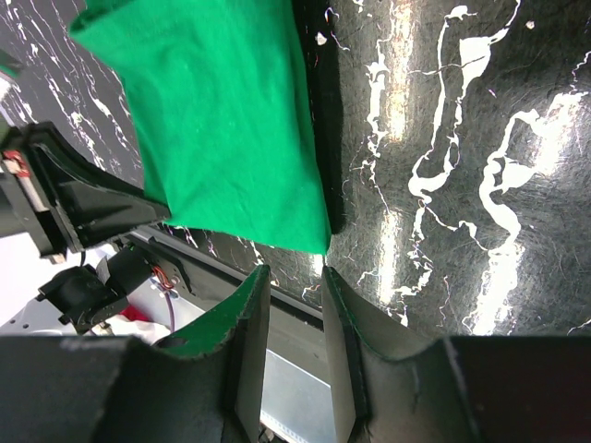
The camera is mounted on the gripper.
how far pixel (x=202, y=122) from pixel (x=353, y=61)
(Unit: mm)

about 122 mm

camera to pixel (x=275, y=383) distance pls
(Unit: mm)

about 610 mm

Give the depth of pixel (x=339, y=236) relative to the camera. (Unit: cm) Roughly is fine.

about 29 cm

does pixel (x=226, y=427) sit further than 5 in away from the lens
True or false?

false

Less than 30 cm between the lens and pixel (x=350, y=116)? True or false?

true

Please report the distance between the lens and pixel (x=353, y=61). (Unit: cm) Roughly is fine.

about 19 cm

